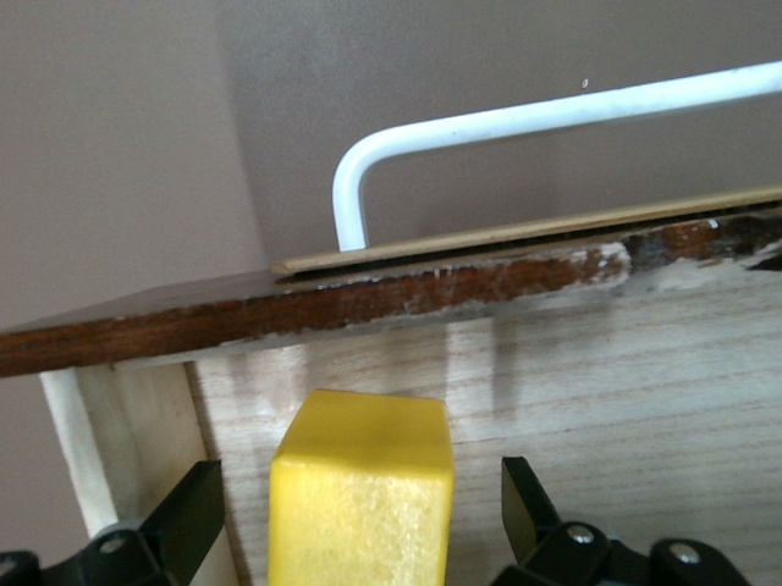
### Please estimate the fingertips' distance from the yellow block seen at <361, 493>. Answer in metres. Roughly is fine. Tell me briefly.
It measures 0.05 m.

